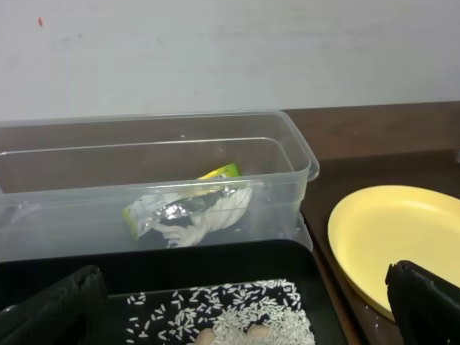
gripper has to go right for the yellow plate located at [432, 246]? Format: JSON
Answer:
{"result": true}
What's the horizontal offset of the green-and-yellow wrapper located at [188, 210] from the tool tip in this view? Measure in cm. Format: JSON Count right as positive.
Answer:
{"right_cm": -4}
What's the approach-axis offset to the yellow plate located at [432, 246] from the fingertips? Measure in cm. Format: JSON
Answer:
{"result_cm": 18}
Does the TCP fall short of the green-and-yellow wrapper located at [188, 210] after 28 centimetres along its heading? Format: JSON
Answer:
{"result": false}
